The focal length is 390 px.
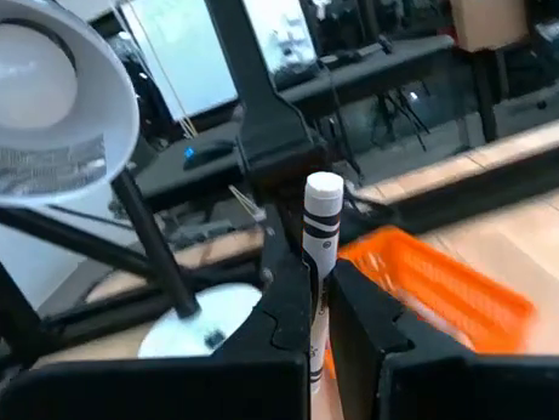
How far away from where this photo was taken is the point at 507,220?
0.389 metres

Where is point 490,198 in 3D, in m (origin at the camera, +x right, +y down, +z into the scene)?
(0.228, -0.013, 0.416)

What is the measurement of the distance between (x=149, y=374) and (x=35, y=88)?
25.5cm

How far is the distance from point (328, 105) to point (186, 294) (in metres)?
0.546

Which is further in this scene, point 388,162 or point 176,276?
point 388,162

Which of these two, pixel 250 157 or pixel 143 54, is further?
pixel 143 54

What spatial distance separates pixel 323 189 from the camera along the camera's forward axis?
0.093 metres

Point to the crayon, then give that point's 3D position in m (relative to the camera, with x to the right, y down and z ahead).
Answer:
(324, 185), at (0.011, -0.006, 0.094)

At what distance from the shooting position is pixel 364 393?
6.8 centimetres

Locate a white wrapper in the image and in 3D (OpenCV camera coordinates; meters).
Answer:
[321,226], at (0.010, 0.004, 0.096)

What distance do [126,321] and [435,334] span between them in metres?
0.462

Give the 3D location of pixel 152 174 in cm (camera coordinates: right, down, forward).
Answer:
(-32.0, -9.1, 99.6)

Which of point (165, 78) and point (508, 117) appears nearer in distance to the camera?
point (165, 78)

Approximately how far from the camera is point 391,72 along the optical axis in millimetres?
773

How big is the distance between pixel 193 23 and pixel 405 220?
2661mm

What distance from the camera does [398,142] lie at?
341.4cm

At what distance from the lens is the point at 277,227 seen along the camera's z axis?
502mm

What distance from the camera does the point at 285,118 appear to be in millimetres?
390

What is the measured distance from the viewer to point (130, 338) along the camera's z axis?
447 millimetres
